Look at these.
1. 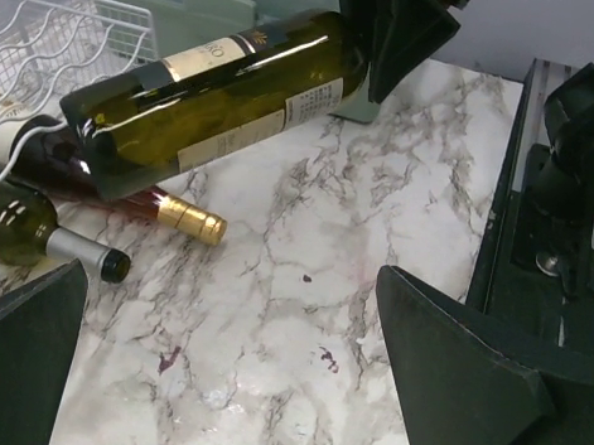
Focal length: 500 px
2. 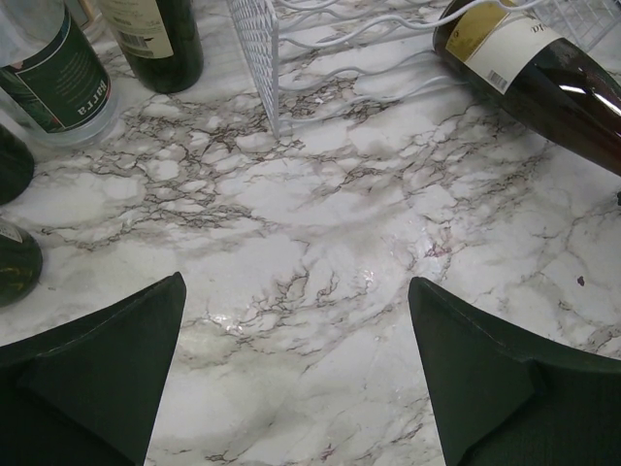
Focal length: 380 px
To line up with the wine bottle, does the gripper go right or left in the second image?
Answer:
left
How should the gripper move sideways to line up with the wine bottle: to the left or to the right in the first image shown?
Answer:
left
